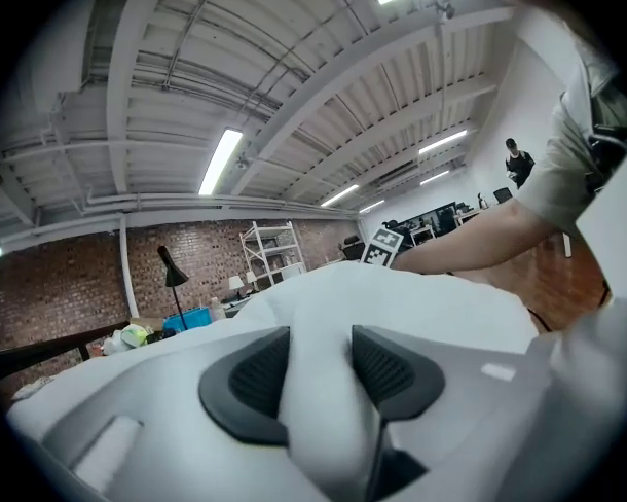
Of the spot at pixel (212, 290) and the spot at pixel (373, 175), the shallower in depth is the spot at pixel (212, 290).
From the viewpoint of this photo, the spot at pixel (359, 126) is 2.3 meters away.
The vector from the spot at pixel (306, 147) to the spot at pixel (205, 290) has a length of 3.1 meters.
The z-distance from the camera to the spot at pixel (205, 290) is 2.3 meters.
The front-to-back separation from the spot at pixel (306, 147) back to the spot at pixel (368, 208) is 2.4 meters.
The distance between the lens and the spot at pixel (285, 115) is 1.6 meters.
The real-world distance between the spot at pixel (285, 115) and the spot at pixel (359, 126) is approximately 1.5 meters.
